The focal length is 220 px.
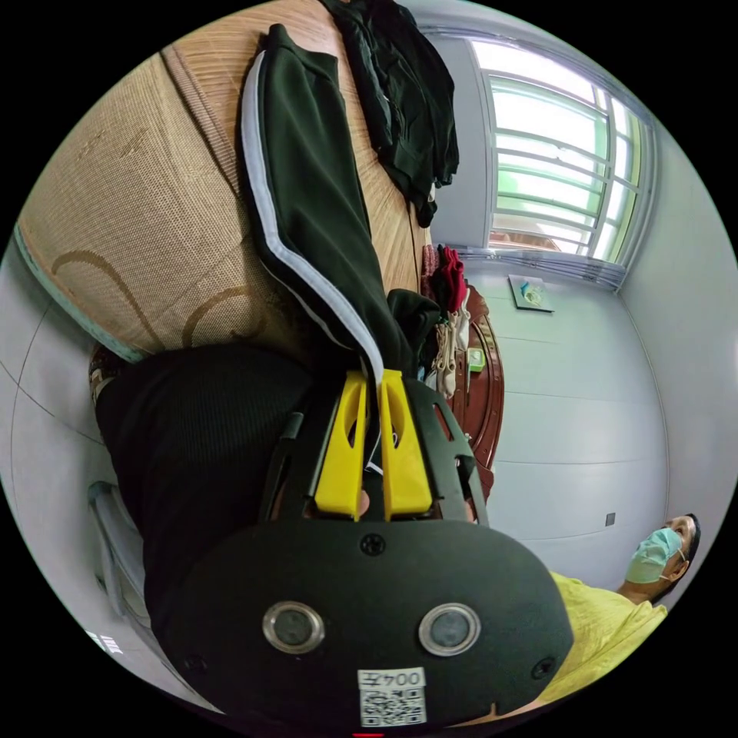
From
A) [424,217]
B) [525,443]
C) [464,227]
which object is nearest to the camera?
[424,217]

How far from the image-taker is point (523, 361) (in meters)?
1.796

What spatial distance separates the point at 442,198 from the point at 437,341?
1.905m

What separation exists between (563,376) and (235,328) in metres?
2.441

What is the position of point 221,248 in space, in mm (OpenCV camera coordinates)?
(-91, -76, 97)

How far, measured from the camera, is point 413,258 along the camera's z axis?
34.18 inches

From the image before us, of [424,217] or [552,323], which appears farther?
[552,323]

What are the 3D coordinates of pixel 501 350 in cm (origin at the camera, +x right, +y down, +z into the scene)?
(126.1, -25.5, 191.5)

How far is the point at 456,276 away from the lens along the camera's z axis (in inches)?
42.05

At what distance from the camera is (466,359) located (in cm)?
167.9

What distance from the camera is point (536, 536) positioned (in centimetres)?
106.6

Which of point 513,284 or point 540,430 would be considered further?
point 513,284

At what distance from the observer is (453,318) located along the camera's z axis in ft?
4.174

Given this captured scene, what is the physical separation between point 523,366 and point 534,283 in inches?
55.61

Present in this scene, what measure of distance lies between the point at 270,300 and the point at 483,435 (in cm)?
169.9

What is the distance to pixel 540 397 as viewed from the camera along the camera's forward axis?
1589 mm

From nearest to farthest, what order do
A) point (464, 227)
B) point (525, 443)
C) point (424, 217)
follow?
point (424, 217) → point (525, 443) → point (464, 227)

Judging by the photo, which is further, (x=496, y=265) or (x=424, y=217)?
(x=496, y=265)

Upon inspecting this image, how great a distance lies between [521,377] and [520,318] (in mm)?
785

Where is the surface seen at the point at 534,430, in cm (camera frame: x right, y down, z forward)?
(132.7, 45.0, 146.4)

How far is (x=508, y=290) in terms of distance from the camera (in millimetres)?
2302

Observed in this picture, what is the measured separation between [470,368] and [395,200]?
56.30 inches

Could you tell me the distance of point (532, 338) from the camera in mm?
1896
